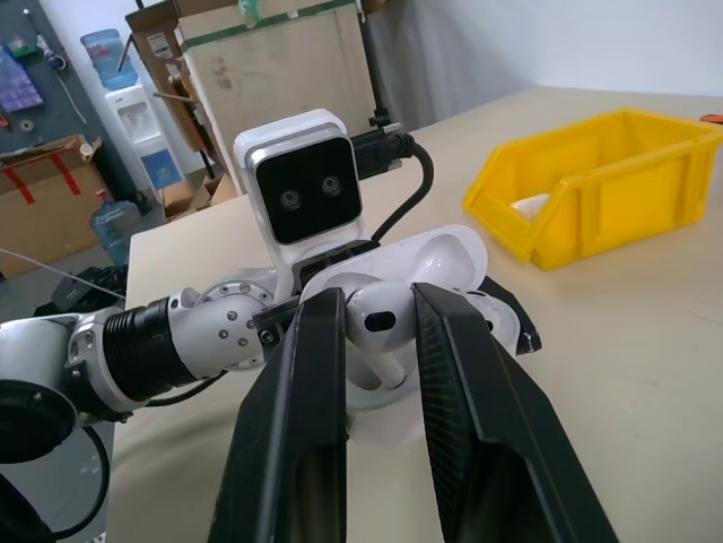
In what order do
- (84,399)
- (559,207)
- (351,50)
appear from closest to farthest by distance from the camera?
(84,399)
(559,207)
(351,50)

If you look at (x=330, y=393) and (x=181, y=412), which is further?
(x=181, y=412)

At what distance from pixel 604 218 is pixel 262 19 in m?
0.951

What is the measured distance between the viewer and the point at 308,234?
0.646 ft

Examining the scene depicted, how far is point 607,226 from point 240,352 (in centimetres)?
30.9

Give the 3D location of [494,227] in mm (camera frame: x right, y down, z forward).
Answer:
(131, -40, 414)

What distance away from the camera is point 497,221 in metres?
0.408

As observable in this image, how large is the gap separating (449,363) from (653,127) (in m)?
0.473

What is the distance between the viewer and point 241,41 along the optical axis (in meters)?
1.030

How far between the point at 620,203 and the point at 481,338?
1.145 ft

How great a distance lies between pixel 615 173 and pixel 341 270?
311 millimetres

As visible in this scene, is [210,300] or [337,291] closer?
[337,291]

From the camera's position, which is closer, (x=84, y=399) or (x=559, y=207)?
(x=84, y=399)

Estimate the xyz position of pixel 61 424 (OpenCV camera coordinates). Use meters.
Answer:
(-0.163, 0.086, 0.242)

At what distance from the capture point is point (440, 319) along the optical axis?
7.7 cm

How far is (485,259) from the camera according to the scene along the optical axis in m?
0.129

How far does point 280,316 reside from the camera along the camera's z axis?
17.2 centimetres

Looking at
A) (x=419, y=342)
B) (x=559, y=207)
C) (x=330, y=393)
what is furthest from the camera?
(x=559, y=207)

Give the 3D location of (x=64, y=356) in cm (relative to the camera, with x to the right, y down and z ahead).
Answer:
(-16.9, 5.1, 25.5)

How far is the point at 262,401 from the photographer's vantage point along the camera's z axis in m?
0.064

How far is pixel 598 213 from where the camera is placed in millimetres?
353

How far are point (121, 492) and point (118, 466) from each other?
0.94 inches

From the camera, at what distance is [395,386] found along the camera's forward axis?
10.9 centimetres
